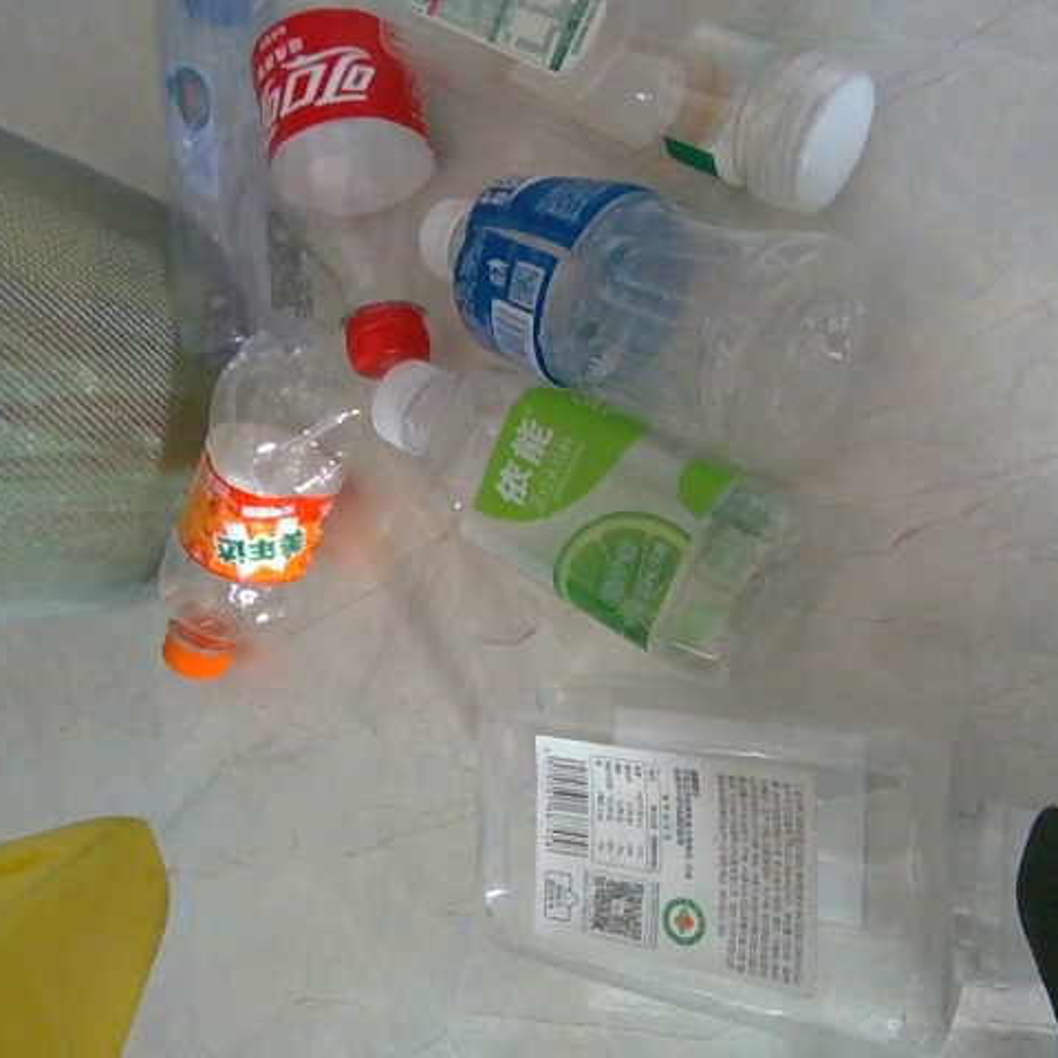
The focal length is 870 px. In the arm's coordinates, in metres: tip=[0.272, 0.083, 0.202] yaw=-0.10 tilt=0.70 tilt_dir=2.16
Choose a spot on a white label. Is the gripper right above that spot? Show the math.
White label: pixel (721, 871)
Going straight down, the gripper lands at: (890, 680)
Offset right in the picture ≈ -0.037 m
Offset up in the picture ≈ -0.049 m
Picture right, in the arm's axes = (cos(yaw), sin(yaw)) = (cos(-0.10), sin(-0.10)) = (0.995, -0.100)
Picture up, in the arm's axes = (-sin(yaw), cos(yaw)) = (0.100, 0.995)
Move = offset right × picture right + offset up × picture up = -0.037 × (0.995, -0.100) + (-0.049) × (0.100, 0.995) = (-0.042, -0.045) m
Goal = tip + move = (0.272, 0.083) + (-0.042, -0.045) = (0.230, 0.038) m
Length of the move = √((-0.042)² + (-0.045)²) = 0.062 m
Lined up (within 0.02 m)? 0.062 ≥ 0.02, so no
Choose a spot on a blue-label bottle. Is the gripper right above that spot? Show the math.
Blue-label bottle: pixel (633, 289)
Going straight down, the gripper lands at: (890, 680)
Offset right in the picture ≈ -0.051 m
Offset up in the picture ≈ 0.108 m
Picture right, in the arm's axes = (cos(yaw), sin(yaw)) = (cos(-0.10), sin(-0.10)) = (0.995, -0.100)
Picture up, in the arm's axes = (-sin(yaw), cos(yaw)) = (0.100, 0.995)
Move = offset right × picture right + offset up × picture up = -0.051 × (0.995, -0.100) + 0.108 × (0.100, 0.995) = (-0.040, 0.113) m
Goal = tip + move = (0.272, 0.083) + (-0.040, 0.113) = (0.232, 0.196) m
Length of the move = √((-0.040)² + 0.113²) = 0.120 m
Lined up (within 0.02 m)? 0.120 ≥ 0.02, so no
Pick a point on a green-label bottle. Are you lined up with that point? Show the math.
Green-label bottle: pixel (611, 519)
Going straight down, the gripper lands at: (890, 680)
Offset right in the picture ≈ -0.064 m
Offset up in the picture ≈ 0.048 m
Picture right, in the arm's axes = (cos(yaw), sin(yaw)) = (cos(-0.10), sin(-0.10)) = (0.995, -0.100)
Picture up, in the arm's axes = (-sin(yaw), cos(yaw)) = (0.100, 0.995)
Move = offset right × picture right + offset up × picture up = -0.064 × (0.995, -0.100) + 0.048 × (0.100, 0.995) = (-0.059, 0.054) m
Goal = tip + move = (0.272, 0.083) + (-0.059, 0.054) = (0.213, 0.137) m
Length of the move = √((-0.059)² + 0.054²) = 0.080 m
Lined up (within 0.02 m)? 0.080 ≥ 0.02, so no
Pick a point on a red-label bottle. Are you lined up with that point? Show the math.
Red-label bottle: pixel (333, 102)
Going straight down, the gripper lands at: (890, 680)
Offset right in the picture ≈ -0.169 m
Offset up in the picture ≈ 0.200 m
Picture right, in the arm's axes = (cos(yaw), sin(yaw)) = (cos(-0.10), sin(-0.10)) = (0.995, -0.100)
Picture up, in the arm's axes = (-sin(yaw), cos(yaw)) = (0.100, 0.995)
Move = offset right × picture right + offset up × picture up = -0.169 × (0.995, -0.100) + 0.200 × (0.100, 0.995) = (-0.148, 0.216) m
Goal = tip + move = (0.272, 0.083) + (-0.148, 0.216) = (0.124, 0.299) m
Length of the move = √((-0.148)² + 0.216²) = 0.262 m
Lined up (within 0.02 m)? 0.262 ≥ 0.02, so no
